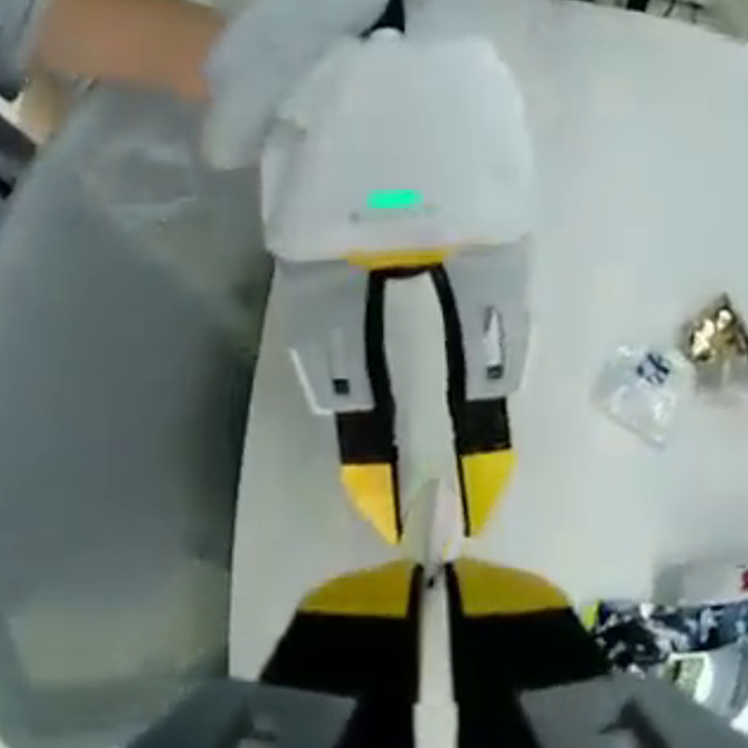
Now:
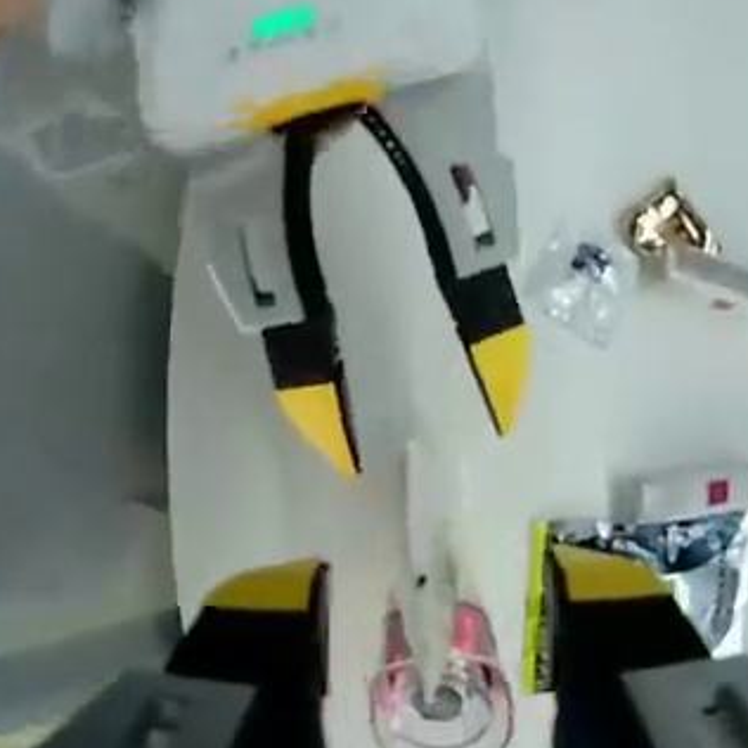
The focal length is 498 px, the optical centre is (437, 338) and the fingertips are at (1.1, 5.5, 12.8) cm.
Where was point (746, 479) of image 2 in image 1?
out of view
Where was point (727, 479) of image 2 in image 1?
out of view
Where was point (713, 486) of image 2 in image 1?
[747, 574]
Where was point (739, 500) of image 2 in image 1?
out of view
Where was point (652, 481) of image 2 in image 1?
[692, 569]
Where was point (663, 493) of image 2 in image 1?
[702, 580]
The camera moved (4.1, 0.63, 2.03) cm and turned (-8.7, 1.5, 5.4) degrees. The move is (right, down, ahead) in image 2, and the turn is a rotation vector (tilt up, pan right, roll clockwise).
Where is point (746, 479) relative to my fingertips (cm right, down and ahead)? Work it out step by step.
Same point in image 1: out of view, so can't triangulate
Estimated depth: about 24.8 cm
Right of the camera: about 18.5 cm
Down from the camera: about 8.5 cm
From the fingertips = (right, down, depth) - fingertips = (18.5, 8.5, 24.8) - (1.1, 5.5, 12.8) = (17.4, 3.0, 12.0) cm
Between the fingers? no
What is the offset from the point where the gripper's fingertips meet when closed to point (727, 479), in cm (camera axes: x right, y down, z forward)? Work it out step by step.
Same point in image 1: out of view, so can't triangulate
Estimated depth: about 24.8 cm
Right of the camera: about 17.0 cm
Down from the camera: about 8.3 cm
From the fingertips = (right, down, depth) - fingertips = (17.0, 8.3, 24.8) - (1.1, 5.5, 12.8) = (15.9, 2.8, 12.0) cm
Between the fingers? no
